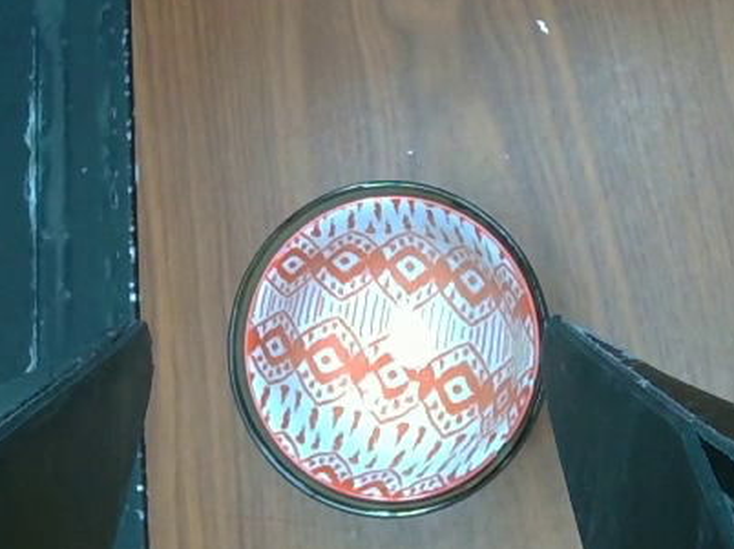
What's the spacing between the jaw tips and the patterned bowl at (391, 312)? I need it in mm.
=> 179 mm
